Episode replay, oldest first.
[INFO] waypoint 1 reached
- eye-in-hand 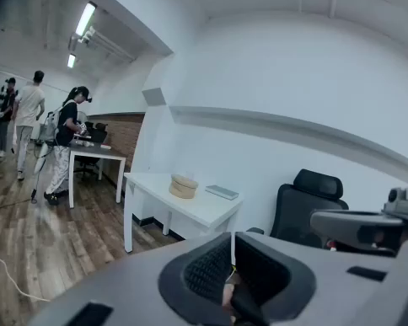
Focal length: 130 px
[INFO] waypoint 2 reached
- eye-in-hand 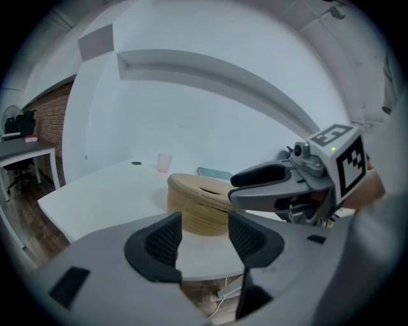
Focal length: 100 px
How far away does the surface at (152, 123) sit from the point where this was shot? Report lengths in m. approximately 0.57m
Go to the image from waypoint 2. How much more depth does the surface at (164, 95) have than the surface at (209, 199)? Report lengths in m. approximately 0.35m
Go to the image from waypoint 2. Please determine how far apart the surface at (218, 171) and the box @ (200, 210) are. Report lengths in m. approximately 0.52m
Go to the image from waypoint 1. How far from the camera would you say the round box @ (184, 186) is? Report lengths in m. approximately 0.74m
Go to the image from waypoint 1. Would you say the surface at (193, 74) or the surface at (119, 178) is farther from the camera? the surface at (119, 178)
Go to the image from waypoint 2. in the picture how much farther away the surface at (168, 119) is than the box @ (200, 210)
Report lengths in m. approximately 0.39m
